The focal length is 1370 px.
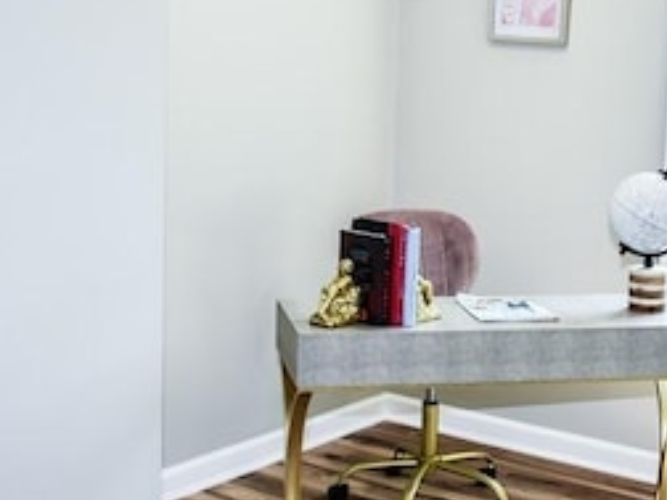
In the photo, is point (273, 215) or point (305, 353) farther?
point (273, 215)

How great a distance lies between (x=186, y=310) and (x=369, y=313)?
1.10 meters

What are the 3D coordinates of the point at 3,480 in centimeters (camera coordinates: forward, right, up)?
(313, -72, -51)

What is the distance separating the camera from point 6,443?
313cm

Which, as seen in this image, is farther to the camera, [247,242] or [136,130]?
[247,242]

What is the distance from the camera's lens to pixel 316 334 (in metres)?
3.31

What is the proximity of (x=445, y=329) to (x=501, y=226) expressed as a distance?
1553 mm

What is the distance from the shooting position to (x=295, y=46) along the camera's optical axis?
463cm

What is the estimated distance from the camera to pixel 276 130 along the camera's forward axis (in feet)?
15.1

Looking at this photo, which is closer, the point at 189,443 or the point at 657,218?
the point at 657,218

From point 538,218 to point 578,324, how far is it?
135 cm

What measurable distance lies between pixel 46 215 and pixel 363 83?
2.05 m

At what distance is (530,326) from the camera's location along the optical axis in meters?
3.44

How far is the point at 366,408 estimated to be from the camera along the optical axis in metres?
5.19

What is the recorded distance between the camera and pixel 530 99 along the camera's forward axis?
4.75 m

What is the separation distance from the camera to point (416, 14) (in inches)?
197

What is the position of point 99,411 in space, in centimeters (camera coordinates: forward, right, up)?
(333, -55, -38)

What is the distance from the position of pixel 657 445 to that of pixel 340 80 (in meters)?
1.68

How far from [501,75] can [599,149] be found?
459 mm

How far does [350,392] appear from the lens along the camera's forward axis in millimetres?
5126

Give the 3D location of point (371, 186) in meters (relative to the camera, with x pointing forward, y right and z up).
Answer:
(5.09, 0.14, 0.24)
